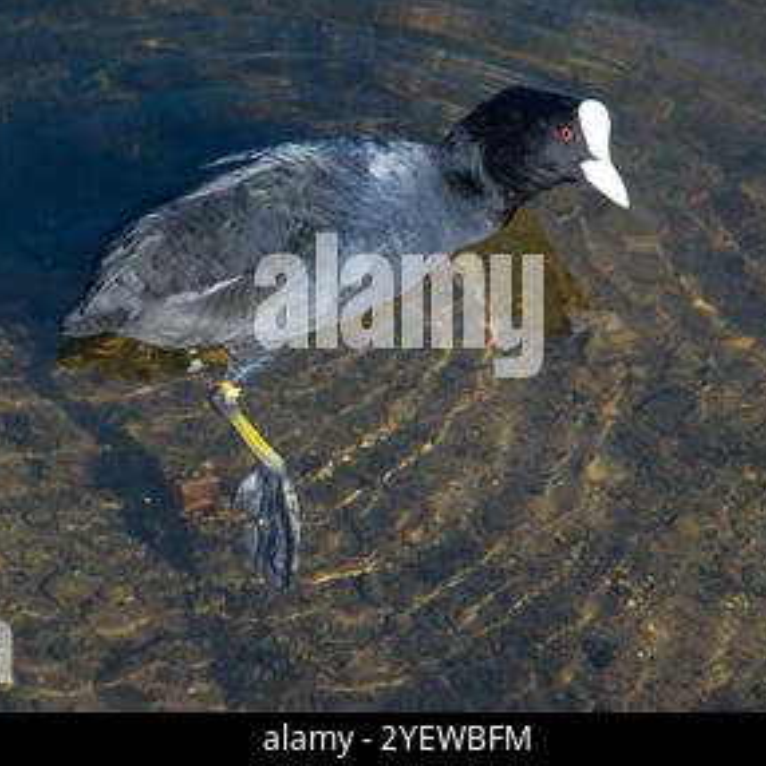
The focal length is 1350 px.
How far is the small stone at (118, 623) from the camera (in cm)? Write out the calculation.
Edge pixels: (96, 622), (149, 622)
True size ≈ 18.7 cm
Size in pixels = 149 − 96 = 53 px
Depth = focal length × true size ÷ size in pixels = 1350 × 18.7 ÷ 53 = 476.3 cm
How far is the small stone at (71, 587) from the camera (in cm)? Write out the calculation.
Edge pixels: (42, 590), (101, 582)
True size ≈ 21.2 cm
Size in pixels = √((101 − 42)² + (590 − 582)²) = 60 px
Depth = focal length × true size ÷ size in pixels = 1350 × 21.2 ÷ 60 = 477.0 cm
